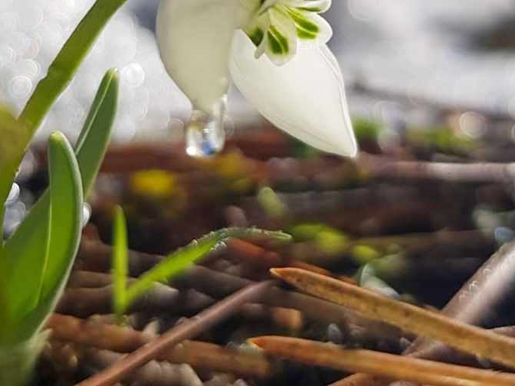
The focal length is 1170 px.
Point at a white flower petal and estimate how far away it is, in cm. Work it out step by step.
Position in the image: (296, 94)
Edge pixels: (234, 47), (356, 143)
Apparent size = √((356 - 234)² + (143 - 47)²) = 155 px
Real size ≈ 1.8 cm
Depth = focal length × real size / apparent size = 1170 × 1.8 / 155 = 13.6 cm
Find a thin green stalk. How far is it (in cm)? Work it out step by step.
Position in the image: (119, 263)
Edge pixels: (118, 321), (119, 206)
Apparent size = √((119 - 118)² + (321 - 206)²) = 115 px
Real size ≈ 1.6 cm
Depth = focal length × real size / apparent size = 1170 × 1.6 / 115 = 16.3 cm
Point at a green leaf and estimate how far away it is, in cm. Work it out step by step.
Position in the image: (37, 219)
Edge pixels: (10, 313), (118, 79)
Apparent size = √((118 - 10)² + (313 - 79)²) = 258 px
Real size ≈ 3.1 cm
Depth = focal length × real size / apparent size = 1170 × 3.1 / 258 = 14.1 cm
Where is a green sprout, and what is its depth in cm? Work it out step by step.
Position in the image: (169, 260)
Edge pixels: (113, 280), (287, 234)
Apparent size = √((287 - 113)² + (280 - 234)²) = 180 px
Real size ≈ 2.4 cm
Depth = focal length × real size / apparent size = 1170 × 2.4 / 180 = 15.6 cm
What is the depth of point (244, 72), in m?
0.133
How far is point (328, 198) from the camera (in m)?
0.209
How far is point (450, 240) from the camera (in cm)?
19.2
